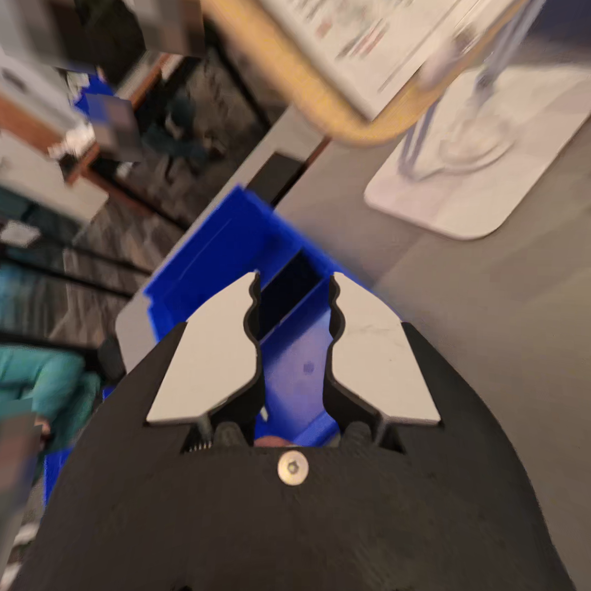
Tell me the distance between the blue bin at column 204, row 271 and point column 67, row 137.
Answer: 1.514 m.
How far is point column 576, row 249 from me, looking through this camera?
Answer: 0.221 m.
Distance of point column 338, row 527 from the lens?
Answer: 0.042 m.
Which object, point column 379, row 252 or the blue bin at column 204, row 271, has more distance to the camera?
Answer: The blue bin at column 204, row 271.
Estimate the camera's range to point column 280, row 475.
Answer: 0.049 m.
